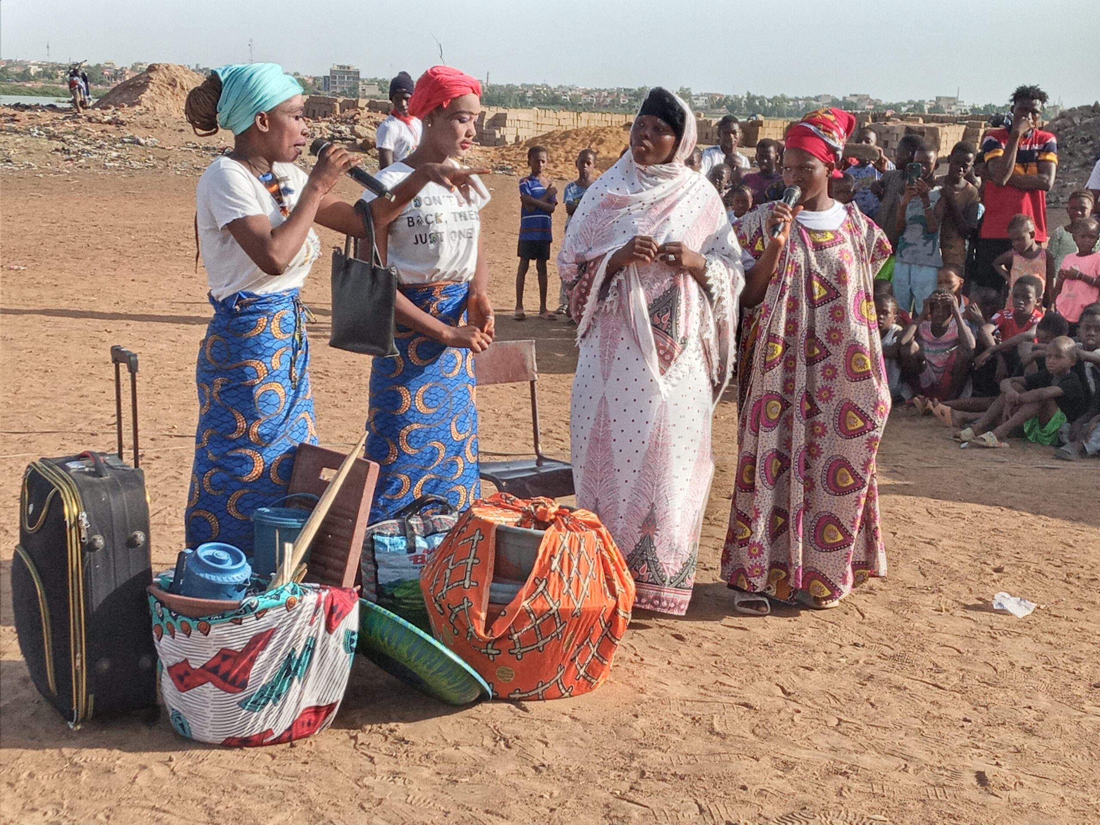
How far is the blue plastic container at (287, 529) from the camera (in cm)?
377.5
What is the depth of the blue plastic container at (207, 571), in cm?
344.3
